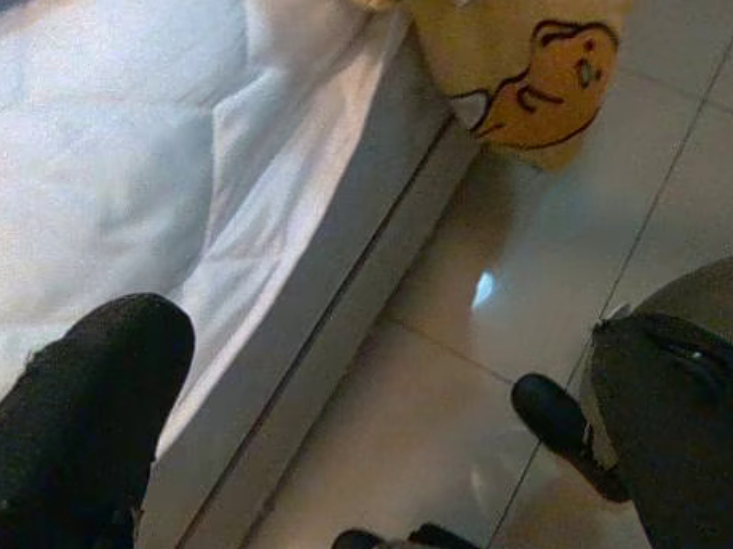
| the spot at pixel column 732, row 514 depth estimate | 2.8 inches |
| camera-to-spot at pixel column 216, row 276 distance | 14.1 inches |
| the spot at pixel column 586, row 449 observed depth | 30.0 inches |
